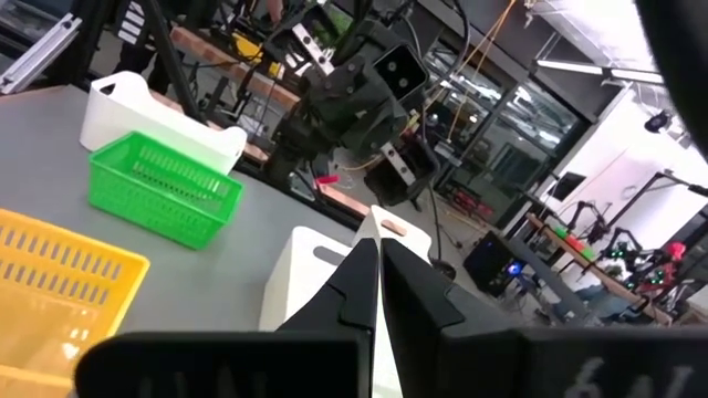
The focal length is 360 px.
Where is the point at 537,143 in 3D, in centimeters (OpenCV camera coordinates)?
(236.0, -67.6, 457.3)

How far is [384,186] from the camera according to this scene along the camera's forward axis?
338mm

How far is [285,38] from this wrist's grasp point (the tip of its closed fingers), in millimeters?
251

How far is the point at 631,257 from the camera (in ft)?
9.324

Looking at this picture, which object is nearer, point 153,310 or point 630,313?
point 153,310

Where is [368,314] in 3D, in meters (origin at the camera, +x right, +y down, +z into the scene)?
(0.003, 0.021, 0.064)

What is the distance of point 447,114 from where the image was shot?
4.532 meters

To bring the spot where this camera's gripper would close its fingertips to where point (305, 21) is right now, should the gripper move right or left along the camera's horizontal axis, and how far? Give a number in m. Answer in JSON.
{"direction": "left", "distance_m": 0.049}

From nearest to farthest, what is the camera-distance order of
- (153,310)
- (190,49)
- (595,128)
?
(153,310)
(190,49)
(595,128)

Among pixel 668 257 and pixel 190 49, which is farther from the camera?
pixel 668 257

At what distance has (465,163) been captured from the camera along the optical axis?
4692mm

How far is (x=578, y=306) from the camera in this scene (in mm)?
2958

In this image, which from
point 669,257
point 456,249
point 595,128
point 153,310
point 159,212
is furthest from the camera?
point 595,128

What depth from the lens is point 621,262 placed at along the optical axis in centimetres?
285.5

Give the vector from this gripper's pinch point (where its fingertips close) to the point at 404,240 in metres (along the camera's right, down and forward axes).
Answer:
(0.080, 0.058, 0.514)

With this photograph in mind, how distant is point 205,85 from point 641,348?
2.658 meters

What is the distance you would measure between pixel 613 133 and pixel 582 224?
1.357 meters

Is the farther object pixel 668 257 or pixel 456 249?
pixel 456 249

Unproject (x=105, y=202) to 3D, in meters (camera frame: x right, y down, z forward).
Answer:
(-0.259, 0.007, 0.376)

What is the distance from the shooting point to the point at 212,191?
1.606 feet

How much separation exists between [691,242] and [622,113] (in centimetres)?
186.5

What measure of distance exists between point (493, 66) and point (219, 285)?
4694 millimetres

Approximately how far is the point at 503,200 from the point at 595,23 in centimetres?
220.0

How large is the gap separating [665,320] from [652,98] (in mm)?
2534

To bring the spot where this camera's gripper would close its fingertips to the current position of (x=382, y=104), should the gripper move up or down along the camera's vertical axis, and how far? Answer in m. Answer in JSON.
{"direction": "up", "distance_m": 0.085}

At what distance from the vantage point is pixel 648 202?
125.37 inches

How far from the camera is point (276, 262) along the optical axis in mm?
481
